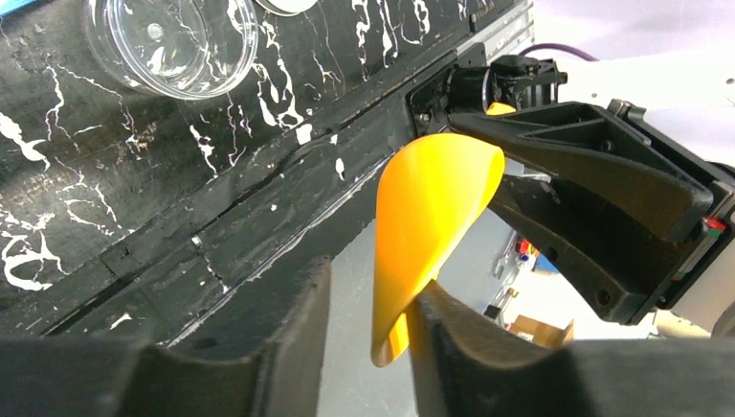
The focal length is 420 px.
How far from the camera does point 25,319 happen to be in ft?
0.836

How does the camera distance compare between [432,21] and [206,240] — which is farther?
[432,21]

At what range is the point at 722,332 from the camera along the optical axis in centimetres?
16.1

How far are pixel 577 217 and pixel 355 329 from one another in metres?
0.343

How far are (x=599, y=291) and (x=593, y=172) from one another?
0.187ft

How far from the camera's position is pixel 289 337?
75 millimetres

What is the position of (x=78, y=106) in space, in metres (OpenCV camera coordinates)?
(-0.177, -0.062, 0.253)

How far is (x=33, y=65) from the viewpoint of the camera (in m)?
0.234

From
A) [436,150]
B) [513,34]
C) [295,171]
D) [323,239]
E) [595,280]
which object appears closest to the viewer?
[436,150]

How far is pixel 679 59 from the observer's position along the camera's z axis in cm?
42.1

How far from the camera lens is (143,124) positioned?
0.928 feet

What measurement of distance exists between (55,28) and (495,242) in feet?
2.408

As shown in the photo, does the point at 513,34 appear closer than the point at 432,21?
No

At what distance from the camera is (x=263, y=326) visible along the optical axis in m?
0.082

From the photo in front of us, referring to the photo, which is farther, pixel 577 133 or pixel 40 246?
pixel 40 246

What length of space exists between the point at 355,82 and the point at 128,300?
287 mm

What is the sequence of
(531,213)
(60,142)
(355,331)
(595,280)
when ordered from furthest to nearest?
(355,331)
(60,142)
(531,213)
(595,280)

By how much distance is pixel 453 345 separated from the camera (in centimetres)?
6.9

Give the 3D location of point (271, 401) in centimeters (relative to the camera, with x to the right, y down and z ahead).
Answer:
(-1.3, 2.7, 5.7)

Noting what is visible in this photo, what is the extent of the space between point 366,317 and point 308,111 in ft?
0.877

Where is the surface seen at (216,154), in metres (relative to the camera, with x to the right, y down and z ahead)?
(-0.119, -0.042, 0.328)

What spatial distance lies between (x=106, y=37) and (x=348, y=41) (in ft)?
0.725

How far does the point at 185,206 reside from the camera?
32.1 centimetres
